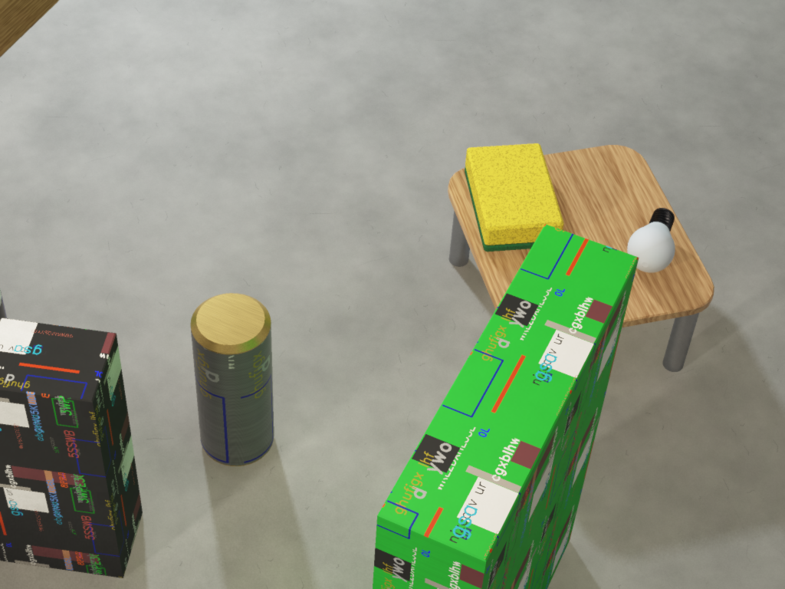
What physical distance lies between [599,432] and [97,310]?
39.7cm

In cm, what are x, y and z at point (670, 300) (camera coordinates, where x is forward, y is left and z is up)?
(106.7, -20.1, -0.4)

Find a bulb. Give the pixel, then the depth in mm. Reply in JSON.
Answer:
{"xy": [654, 242], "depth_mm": 1060}

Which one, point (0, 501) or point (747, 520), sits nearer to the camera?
point (0, 501)

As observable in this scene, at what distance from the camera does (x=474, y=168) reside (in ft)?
3.65

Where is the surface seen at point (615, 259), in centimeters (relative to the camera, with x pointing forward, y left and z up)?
(81.2, -12.3, 1.9)

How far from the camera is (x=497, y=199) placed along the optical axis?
1.09m

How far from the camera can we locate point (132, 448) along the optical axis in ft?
3.18

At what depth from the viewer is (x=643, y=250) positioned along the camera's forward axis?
3.481ft

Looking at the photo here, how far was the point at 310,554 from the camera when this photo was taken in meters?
1.01

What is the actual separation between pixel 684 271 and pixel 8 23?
1866mm

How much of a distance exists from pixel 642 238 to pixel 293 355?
0.28m

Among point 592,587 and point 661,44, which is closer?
point 592,587

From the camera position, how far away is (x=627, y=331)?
3.806 feet

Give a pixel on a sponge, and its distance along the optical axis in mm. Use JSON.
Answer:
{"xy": [510, 195], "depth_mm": 1095}

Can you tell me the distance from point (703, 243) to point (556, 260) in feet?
1.48

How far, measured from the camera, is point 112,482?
3.032 feet

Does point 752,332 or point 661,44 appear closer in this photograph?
point 752,332

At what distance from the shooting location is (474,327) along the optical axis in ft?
3.79
